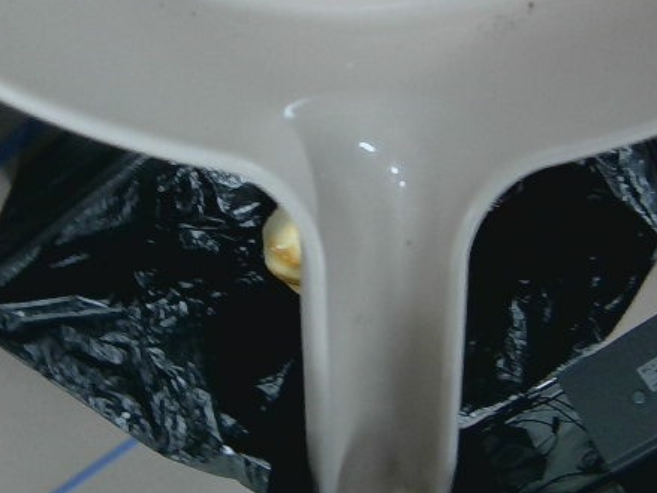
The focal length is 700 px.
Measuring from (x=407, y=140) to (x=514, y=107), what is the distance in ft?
0.081

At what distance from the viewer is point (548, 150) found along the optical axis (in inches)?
5.45

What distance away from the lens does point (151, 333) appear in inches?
13.49

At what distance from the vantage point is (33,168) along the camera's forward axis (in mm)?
370

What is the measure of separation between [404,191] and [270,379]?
0.827 feet

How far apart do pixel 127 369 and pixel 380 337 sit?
235 mm

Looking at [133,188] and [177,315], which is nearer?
[133,188]

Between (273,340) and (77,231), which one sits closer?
(77,231)

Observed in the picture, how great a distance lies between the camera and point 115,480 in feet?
1.924

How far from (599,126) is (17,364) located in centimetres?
44.8

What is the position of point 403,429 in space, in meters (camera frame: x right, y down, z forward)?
(0.016, 0.039, 0.152)

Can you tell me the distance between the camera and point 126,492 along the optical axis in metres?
0.600

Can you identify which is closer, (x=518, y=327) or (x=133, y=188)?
(x=133, y=188)

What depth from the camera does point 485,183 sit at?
0.455 ft

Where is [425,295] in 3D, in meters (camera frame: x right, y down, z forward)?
(0.020, 0.010, 0.144)

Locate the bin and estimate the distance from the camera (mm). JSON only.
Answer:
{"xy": [129, 295], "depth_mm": 329}

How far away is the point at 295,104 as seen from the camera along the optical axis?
0.516 ft

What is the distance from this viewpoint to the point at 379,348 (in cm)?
14.6
